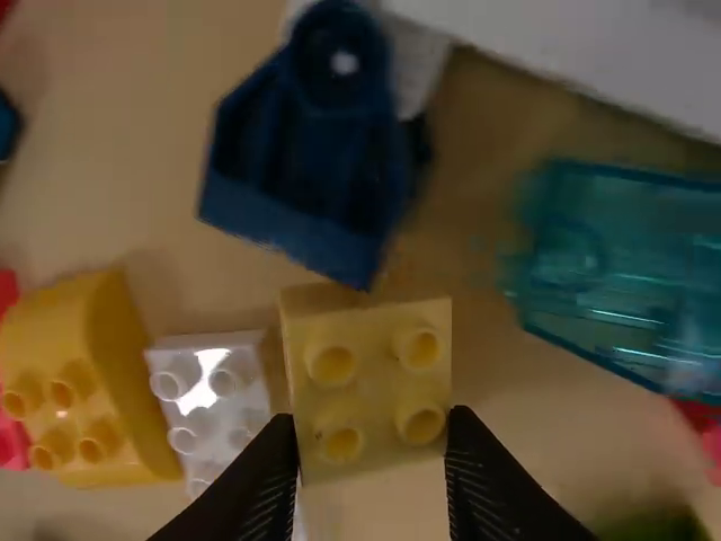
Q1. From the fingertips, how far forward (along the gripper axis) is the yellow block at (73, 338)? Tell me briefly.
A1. 0.020 meters in the pointing direction.

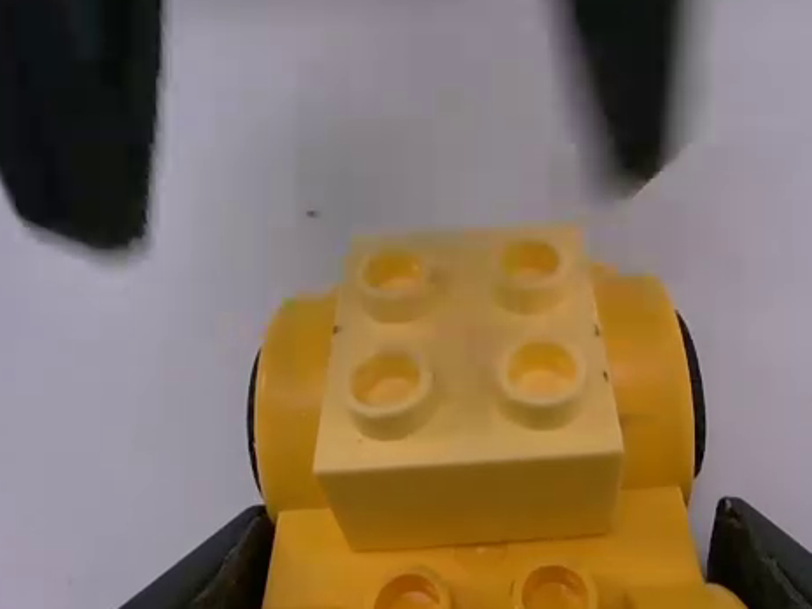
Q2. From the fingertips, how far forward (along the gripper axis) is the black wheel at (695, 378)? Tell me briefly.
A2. 0.008 meters in the pointing direction.

